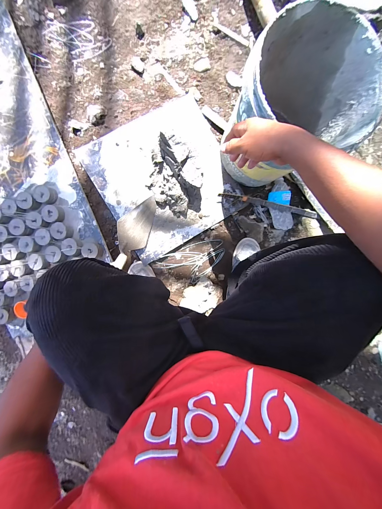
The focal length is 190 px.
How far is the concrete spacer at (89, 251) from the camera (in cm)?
62.2
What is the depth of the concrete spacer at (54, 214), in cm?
61.6
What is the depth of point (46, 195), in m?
0.597
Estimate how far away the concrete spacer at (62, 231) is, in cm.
62.0
